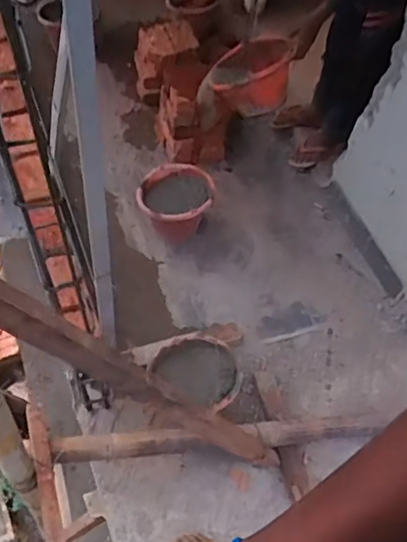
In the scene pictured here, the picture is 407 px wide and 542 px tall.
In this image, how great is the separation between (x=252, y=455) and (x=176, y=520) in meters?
0.270

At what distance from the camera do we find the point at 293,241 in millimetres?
1940

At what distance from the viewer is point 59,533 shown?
1174mm

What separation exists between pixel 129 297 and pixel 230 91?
0.697 metres

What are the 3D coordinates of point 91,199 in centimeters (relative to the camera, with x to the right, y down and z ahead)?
(-24.4, -15.4, 126.1)

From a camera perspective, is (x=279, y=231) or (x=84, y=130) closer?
(x=84, y=130)

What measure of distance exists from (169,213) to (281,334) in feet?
1.645

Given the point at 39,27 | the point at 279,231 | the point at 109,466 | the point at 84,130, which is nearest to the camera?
the point at 84,130

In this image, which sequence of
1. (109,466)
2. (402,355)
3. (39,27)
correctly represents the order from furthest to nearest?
(39,27)
(402,355)
(109,466)

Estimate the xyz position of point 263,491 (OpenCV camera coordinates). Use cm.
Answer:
(15.7, 57.1, 145.5)

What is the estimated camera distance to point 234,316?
1.787m

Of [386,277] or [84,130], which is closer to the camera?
[84,130]

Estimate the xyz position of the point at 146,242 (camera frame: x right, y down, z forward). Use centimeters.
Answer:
(-18.6, -9.0, 189.4)

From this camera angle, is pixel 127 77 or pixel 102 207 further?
pixel 127 77

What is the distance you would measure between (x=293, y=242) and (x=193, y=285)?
0.364 m

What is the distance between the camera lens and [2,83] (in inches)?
96.85

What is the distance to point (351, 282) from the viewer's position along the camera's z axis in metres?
1.818

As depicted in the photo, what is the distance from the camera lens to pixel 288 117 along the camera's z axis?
2.138 meters

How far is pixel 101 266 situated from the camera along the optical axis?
1.324m

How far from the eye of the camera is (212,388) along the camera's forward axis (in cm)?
150.8

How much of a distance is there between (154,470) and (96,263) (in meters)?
0.569

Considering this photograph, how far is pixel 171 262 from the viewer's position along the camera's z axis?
1.878m

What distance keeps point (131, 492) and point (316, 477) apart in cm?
49.2
